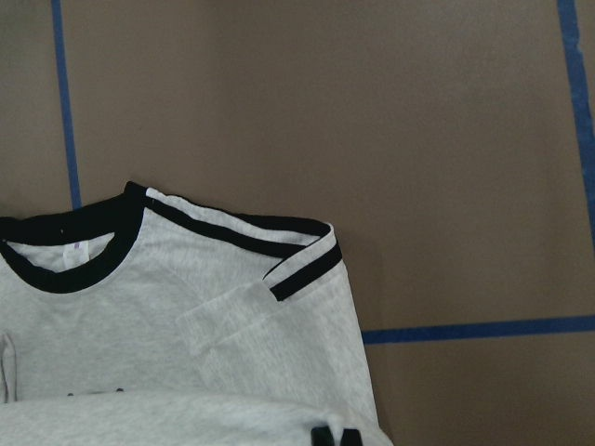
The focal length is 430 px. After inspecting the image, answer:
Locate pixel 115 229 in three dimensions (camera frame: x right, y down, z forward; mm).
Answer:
(-157, 7, 369)

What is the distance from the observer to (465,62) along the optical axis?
0.29 meters

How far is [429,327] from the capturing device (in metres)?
0.30

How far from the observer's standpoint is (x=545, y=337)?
0.28 m

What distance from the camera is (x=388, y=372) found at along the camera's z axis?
309 mm

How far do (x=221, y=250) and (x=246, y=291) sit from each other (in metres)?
0.04

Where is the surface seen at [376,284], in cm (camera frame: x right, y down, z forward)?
(5.7, 4.6, 31.2)

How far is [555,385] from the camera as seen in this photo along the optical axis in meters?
0.28

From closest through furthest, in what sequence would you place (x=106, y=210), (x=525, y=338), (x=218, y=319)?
(x=525, y=338), (x=218, y=319), (x=106, y=210)

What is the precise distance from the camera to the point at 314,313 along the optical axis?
30.3cm

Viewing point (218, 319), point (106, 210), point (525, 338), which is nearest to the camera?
point (525, 338)

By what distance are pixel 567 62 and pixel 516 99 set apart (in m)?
0.04

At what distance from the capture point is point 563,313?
0.910 ft

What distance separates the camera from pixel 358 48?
0.32 metres

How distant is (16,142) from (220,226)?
0.750ft

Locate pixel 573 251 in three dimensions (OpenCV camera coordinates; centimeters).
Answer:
(17.7, 1.9, 27.6)

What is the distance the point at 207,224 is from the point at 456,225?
0.607 ft

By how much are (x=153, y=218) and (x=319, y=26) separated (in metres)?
0.20

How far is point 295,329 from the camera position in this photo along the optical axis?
31.3cm

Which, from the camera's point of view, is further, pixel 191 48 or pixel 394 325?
pixel 191 48

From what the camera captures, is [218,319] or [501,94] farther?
[218,319]

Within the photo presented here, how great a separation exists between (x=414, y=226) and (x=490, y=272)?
5.9 centimetres

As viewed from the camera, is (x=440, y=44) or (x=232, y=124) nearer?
(x=440, y=44)
